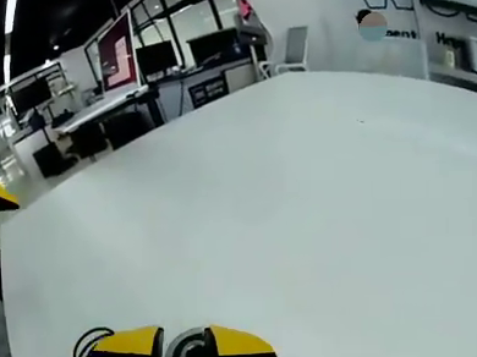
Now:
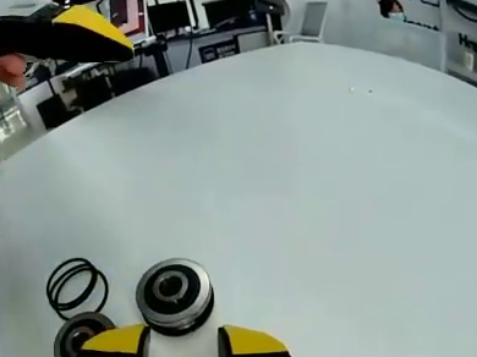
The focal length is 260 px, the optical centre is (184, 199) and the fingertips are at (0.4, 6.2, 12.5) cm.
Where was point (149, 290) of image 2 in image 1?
out of view
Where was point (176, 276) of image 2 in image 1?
[200, 345]
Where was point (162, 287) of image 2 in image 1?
[188, 356]
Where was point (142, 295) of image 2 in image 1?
out of view
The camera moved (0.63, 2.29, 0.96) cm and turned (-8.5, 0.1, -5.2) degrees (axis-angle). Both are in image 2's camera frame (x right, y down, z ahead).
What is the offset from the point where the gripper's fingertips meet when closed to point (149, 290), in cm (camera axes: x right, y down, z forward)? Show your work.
Same point in image 1: out of view, so can't triangulate
Estimated depth ~ 13.5 cm
Right of the camera ~ -1.9 cm
Down from the camera ~ 5.0 cm
Offset = (right, down, depth) - fingertips = (-1.9, 5.0, 13.5) - (0.4, 6.2, 12.5) = (-2.3, -1.2, 1.0) cm
Between the fingers? maybe
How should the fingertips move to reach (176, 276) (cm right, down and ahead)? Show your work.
Same point in image 1: (200, 345)
Lens distortion: too large to triangulate
Estimated depth ~ 13.7 cm
Right of the camera = (x - centre x) * depth / focal length = (176 - 184) * 13.7 / 260 = -0.4 cm
Down from the camera = (y - centre y) * depth / focal length = (276 - 199) * 13.7 / 260 = 4.1 cm
Offset = (right, down, depth) - fingertips = (-0.4, 4.1, 13.7) - (0.4, 6.2, 12.5) = (-0.8, -2.1, 1.2) cm
Between the fingers? no
